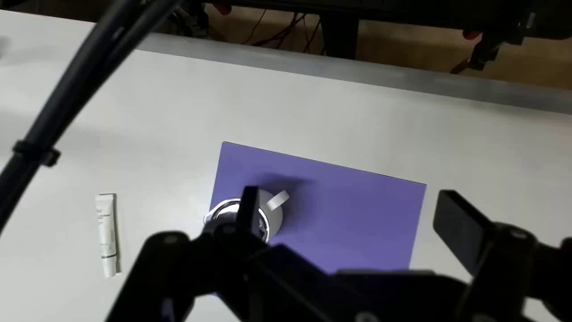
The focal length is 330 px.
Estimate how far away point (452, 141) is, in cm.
48.2
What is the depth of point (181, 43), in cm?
55.0
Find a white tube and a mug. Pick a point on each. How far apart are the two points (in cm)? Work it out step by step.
White tube: pixel (106, 235), depth ≈ 56.7 cm
Mug: pixel (276, 219), depth ≈ 48.0 cm
Difference in the image plane ≈ 30.0 cm
Depth difference = 56.7 - 48.0 = 8.7 cm
Total distance = √(difference in the image plane² + depth difference²) = √(30.0² + 8.7²) = 31.2 cm
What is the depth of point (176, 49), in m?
0.552
